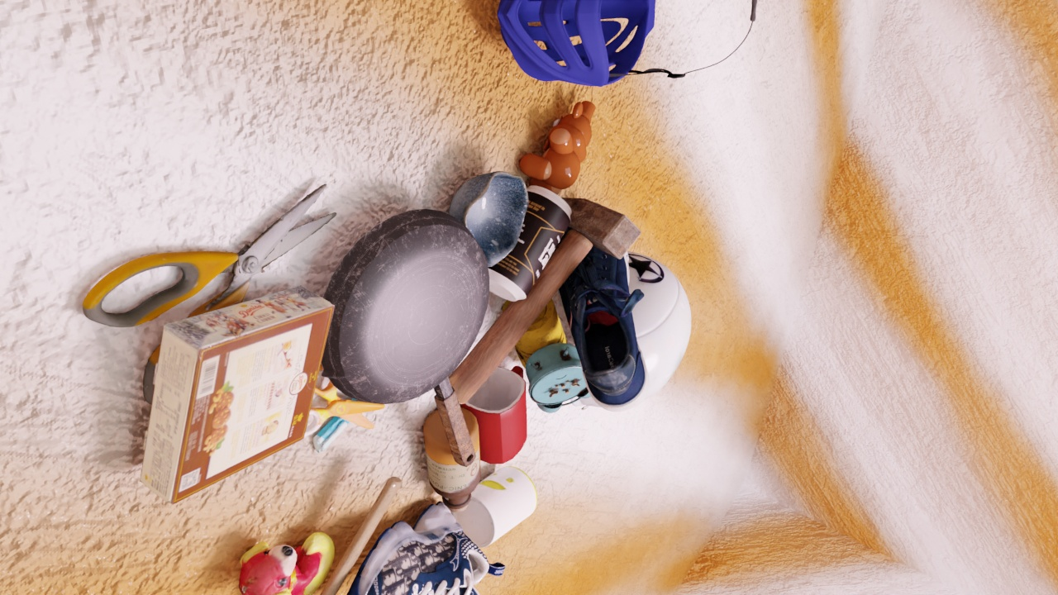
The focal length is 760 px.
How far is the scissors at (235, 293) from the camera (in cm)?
60.7
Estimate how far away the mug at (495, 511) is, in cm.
110.6
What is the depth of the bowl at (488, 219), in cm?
82.5
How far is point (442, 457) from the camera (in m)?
0.936
